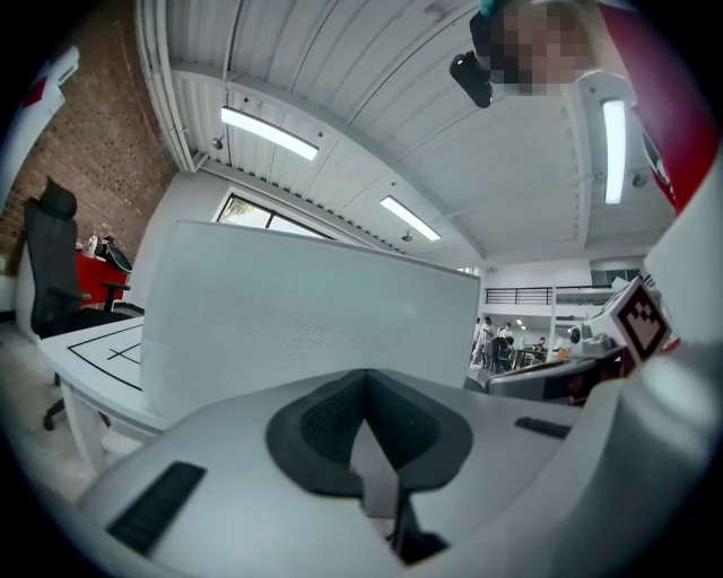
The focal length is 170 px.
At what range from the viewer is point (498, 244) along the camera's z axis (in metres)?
2.73

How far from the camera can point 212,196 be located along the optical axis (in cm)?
220.5

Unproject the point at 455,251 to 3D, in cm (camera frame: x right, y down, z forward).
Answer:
(216.9, -83.9, 360.9)

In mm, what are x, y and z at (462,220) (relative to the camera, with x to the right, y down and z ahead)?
(1669, -1109, 2485)

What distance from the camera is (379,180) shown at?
220.6 cm

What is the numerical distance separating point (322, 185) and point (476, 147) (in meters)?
2.25

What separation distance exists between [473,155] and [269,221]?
134.32 inches

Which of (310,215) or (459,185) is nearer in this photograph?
(459,185)

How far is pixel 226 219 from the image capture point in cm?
253.9

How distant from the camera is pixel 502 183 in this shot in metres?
1.55

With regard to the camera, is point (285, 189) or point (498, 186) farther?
point (285, 189)

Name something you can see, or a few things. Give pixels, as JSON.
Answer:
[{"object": "door", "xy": [306, 316]}]

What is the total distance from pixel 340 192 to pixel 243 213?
190.4 centimetres

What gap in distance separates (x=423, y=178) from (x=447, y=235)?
5.002 feet

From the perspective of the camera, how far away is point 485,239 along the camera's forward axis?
2.76m

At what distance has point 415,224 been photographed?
2.39 meters

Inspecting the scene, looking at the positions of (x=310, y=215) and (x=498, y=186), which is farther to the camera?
(x=310, y=215)

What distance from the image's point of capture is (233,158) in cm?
202.9
